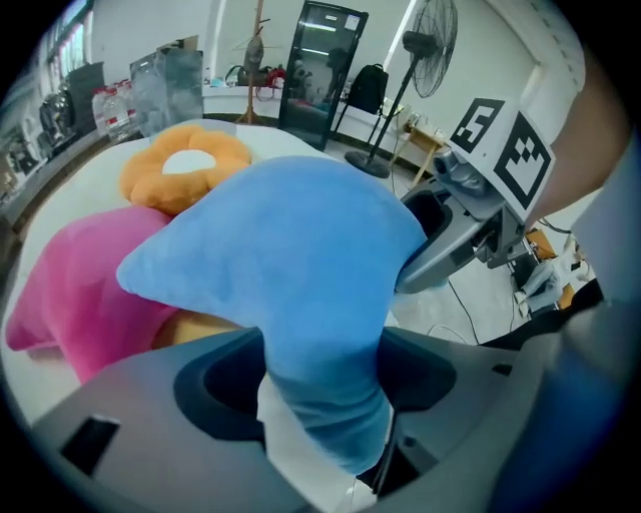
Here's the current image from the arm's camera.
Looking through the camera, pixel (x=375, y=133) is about 1.30 m away.
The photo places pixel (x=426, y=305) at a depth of 0.50 m.
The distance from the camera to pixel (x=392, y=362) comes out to 0.07 m.
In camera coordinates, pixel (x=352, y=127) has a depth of 1.28 m.
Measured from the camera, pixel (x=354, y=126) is 1.27 m away.
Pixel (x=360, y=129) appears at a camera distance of 1.29 m.
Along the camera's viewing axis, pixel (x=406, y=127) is 1.12 m out.
